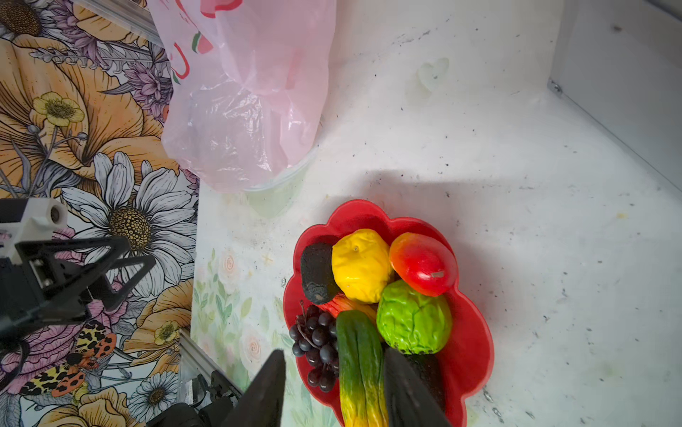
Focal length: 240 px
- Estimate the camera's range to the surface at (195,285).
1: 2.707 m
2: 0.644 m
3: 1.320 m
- 2
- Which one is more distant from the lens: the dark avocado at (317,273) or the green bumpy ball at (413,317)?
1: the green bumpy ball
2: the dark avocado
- 2
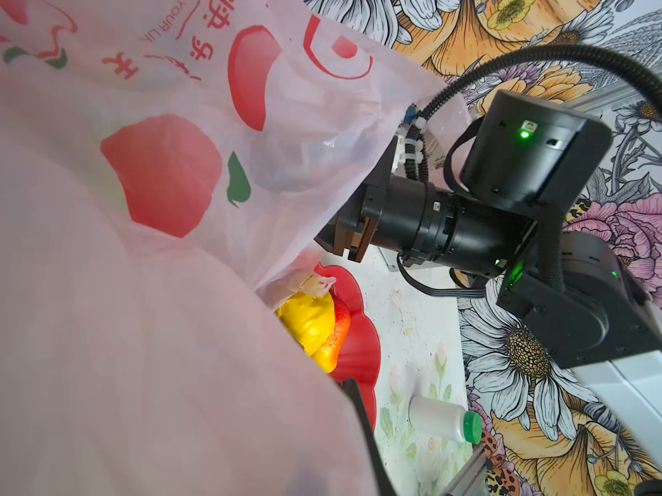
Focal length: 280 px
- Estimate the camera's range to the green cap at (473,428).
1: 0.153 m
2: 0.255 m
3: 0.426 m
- 3
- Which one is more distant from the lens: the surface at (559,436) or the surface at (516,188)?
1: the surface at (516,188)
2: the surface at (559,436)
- 2
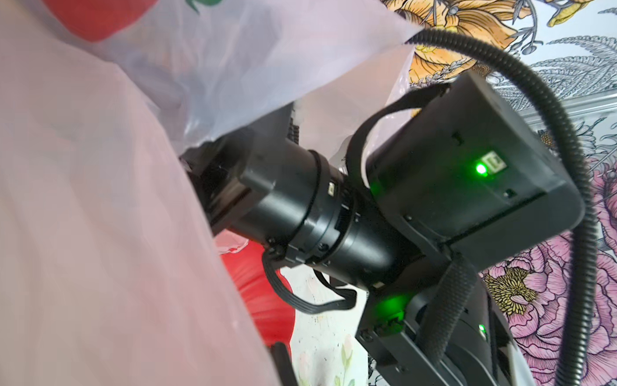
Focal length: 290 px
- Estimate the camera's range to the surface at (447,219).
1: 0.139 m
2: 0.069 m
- 1
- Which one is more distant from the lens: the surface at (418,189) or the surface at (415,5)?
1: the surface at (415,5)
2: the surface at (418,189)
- 1
